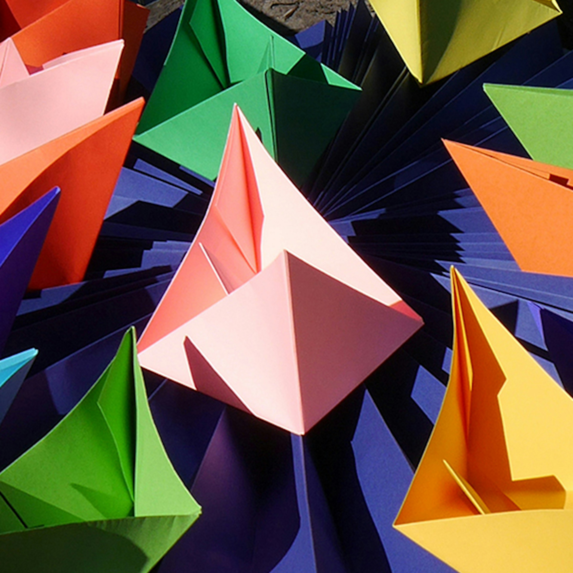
| the pink origami boat at (x=271, y=301) camera range (centimeters) | 52.4 |
| camera-to-pixel (x=265, y=222) distance (centimeters) | 61.6 |
| camera-nearest of pixel (x=506, y=352) and pixel (x=365, y=184) | pixel (x=506, y=352) |
| camera depth of pixel (x=384, y=105) (centimeters) | 76.4 |
| 3D distance between pixel (x=506, y=352) and the pink origami boat at (x=271, y=301) (centimeters) | 11.2 |
